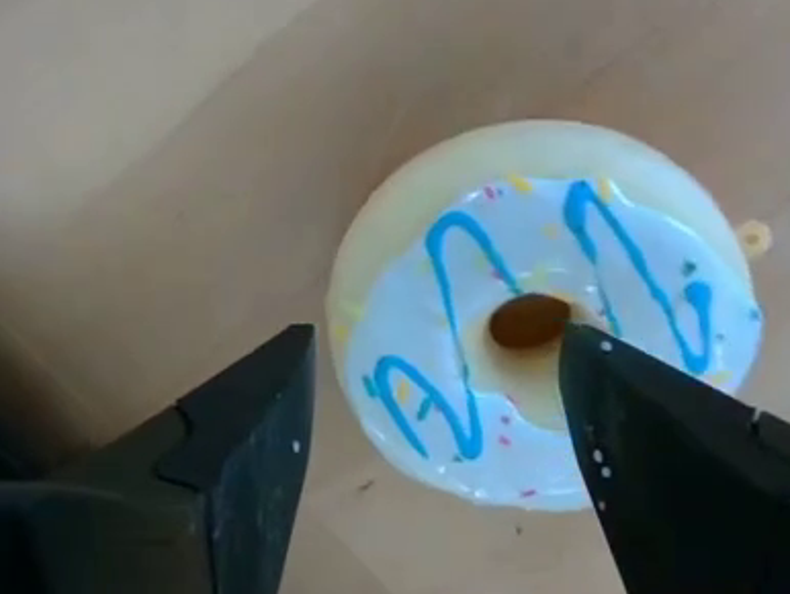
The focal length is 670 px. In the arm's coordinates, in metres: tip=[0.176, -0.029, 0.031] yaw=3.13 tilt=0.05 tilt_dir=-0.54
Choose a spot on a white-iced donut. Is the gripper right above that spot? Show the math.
White-iced donut: pixel (541, 207)
Spot straight below the gripper: (417, 335)
Error right in the picture ≈ 0.020 m
Error up in the picture ≈ 0.023 m
Picture right, in the arm's axes = (cos(yaw), sin(yaw)) = (cos(3.13), sin(3.13)) = (-1.000, 0.012)
Picture up, in the arm's axes = (-sin(yaw), cos(yaw)) = (-0.012, -1.000)
Move = error right · picture right + error up · picture up = 0.020 · (-1.000, 0.012) + 0.023 · (-0.012, -1.000) = (-0.020, -0.023) m
Goal = tip + move = (0.176, -0.029) + (-0.020, -0.023) = (0.156, -0.052) m
Length of the move = √((-0.020)² + (-0.023)²) = 0.030 m
Lined up (within 0.02 m)? 0.030 ≥ 0.02, so no
